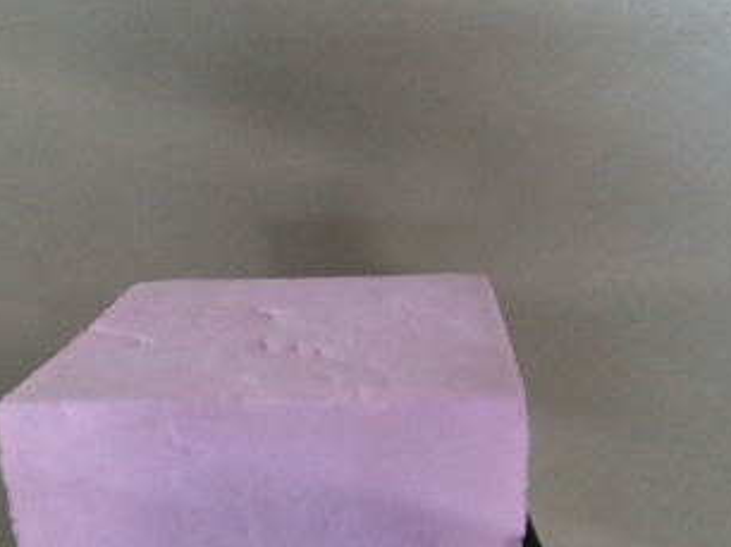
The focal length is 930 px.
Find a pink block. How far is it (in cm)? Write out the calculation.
Location: (263, 478)
Endpoints: (13, 517), (524, 517)
Apparent size = 524 - 13 = 511 px
Real size: about 6.1 cm
Depth = focal length * real size / apparent size = 930 * 6.1 / 511 = 11.1 cm
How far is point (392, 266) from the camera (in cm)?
25.4
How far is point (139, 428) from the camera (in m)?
0.11
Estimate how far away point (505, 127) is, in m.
0.24
